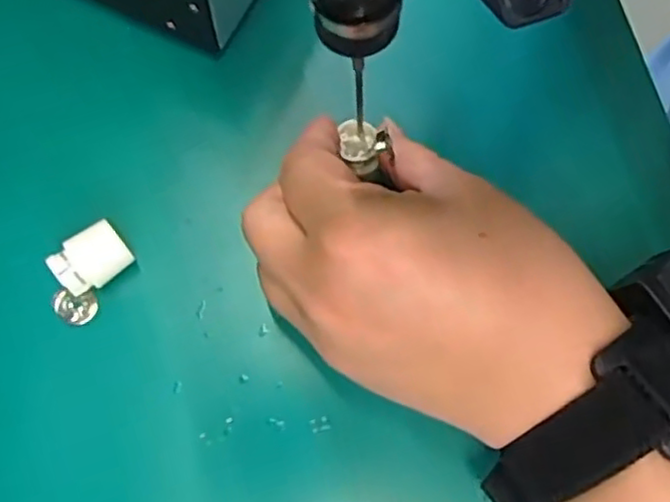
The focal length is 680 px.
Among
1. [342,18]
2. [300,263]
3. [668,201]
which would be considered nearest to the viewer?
[342,18]

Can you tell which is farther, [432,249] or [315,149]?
[315,149]

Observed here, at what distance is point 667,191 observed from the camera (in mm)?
278

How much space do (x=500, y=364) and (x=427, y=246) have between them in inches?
1.58

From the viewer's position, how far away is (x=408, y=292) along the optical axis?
195 millimetres

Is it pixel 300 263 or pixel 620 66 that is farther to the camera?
pixel 620 66

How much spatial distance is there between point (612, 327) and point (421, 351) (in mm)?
55

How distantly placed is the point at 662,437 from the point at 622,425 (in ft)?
0.033

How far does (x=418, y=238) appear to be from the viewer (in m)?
0.196

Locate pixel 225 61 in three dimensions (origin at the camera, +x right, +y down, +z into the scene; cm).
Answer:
(-4.8, -8.3, 29.9)

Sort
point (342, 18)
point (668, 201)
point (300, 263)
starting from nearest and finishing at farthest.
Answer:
point (342, 18) < point (300, 263) < point (668, 201)

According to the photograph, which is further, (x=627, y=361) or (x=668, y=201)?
(x=668, y=201)

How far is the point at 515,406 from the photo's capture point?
0.656 feet

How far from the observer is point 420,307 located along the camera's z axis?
19.6 centimetres

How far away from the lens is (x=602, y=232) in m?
0.284

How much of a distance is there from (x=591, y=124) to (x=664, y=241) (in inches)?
2.22

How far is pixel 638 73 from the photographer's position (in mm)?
277

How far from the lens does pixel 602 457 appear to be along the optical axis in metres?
0.186

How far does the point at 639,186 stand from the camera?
0.921 feet

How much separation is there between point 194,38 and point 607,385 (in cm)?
20.9

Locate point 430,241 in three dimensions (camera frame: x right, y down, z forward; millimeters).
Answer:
(28, -3, 196)

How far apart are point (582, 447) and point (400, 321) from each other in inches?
2.41

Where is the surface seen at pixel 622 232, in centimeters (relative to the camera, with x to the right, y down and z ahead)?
(11.9, -0.8, 28.2)
